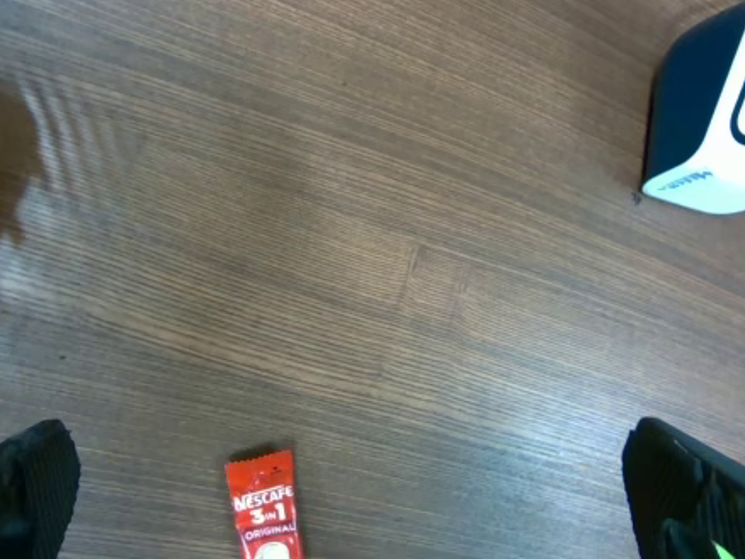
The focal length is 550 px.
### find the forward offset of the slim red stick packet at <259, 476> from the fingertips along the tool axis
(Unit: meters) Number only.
0.134

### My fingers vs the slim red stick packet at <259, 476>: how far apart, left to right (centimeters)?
4.9 left

